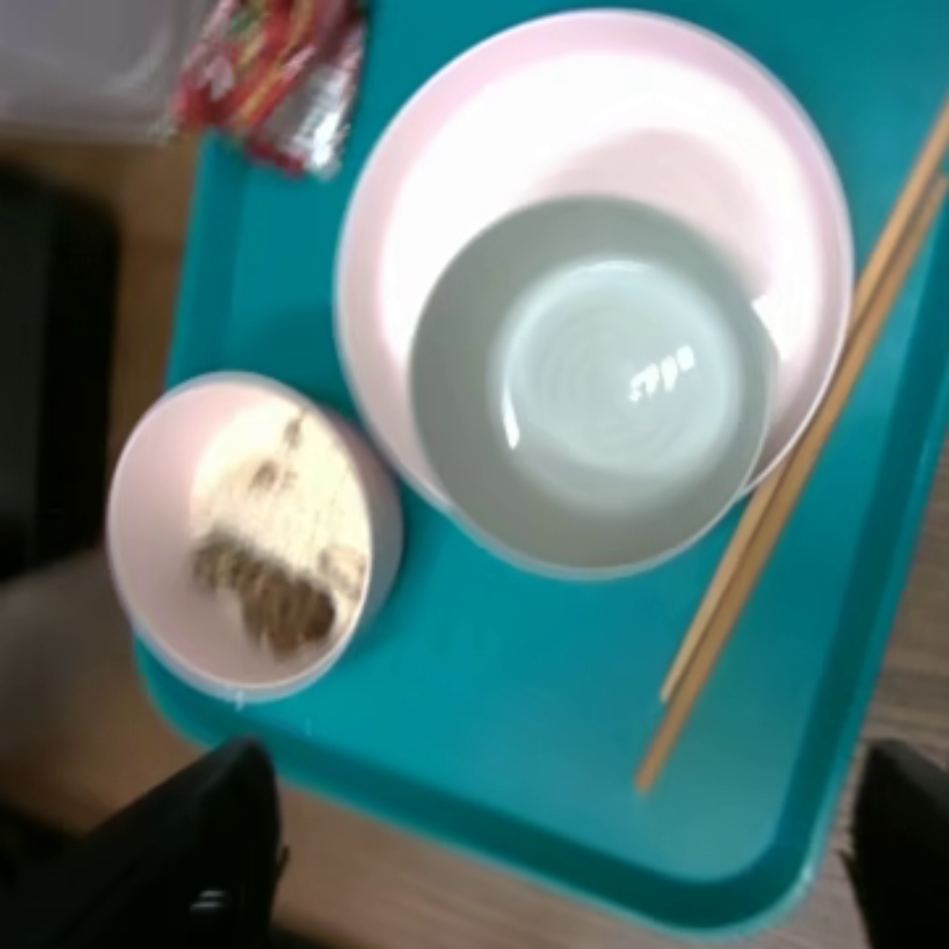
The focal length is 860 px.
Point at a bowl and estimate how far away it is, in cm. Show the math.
Location: (589, 351)
Opposite edges: (431, 465), (749, 306)
Span in the image = sqrt((749 - 431)^2 + (465 - 306)^2) = 356 px
Real span ≈ 11.9 cm
Distance from the camera = focal length * real span / span in the image = 860 * 11.9 / 356 = 28.7 cm
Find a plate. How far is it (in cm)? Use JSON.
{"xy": [607, 104], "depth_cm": 30.0}
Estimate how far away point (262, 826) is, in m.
0.09
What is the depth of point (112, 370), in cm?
39.3
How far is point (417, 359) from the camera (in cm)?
28.9
